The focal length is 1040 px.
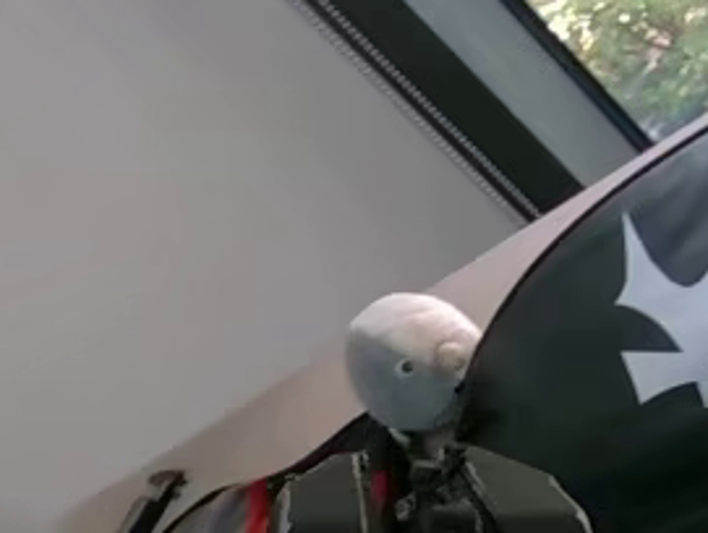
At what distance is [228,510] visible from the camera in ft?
2.044

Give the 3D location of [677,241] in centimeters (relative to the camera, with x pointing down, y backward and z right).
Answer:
(-0.8, -34.3, 10.4)

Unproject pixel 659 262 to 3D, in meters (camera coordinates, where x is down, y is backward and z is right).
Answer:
(-0.001, -0.344, 0.099)

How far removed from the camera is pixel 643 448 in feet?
1.033

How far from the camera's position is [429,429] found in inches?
16.63

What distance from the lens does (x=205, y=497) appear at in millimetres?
662

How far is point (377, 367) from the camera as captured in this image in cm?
41.3

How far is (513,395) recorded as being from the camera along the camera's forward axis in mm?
377

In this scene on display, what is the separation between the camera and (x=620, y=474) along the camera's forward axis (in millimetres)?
321

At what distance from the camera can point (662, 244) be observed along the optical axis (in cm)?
34.9

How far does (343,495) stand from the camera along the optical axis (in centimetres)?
8.4
